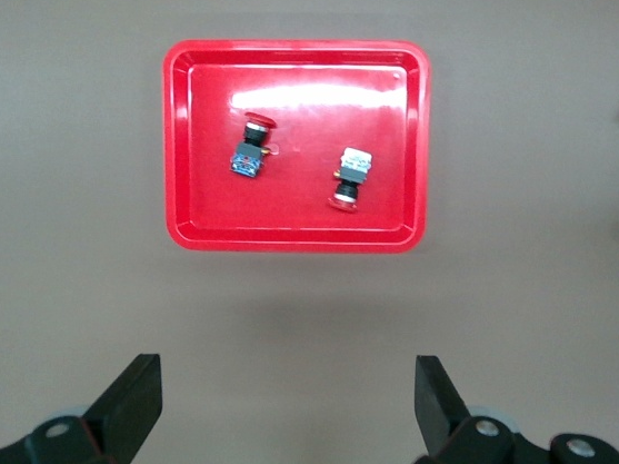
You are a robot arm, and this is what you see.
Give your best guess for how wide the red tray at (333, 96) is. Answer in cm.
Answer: 32.9 cm
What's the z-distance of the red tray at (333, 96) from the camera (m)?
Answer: 0.559 m
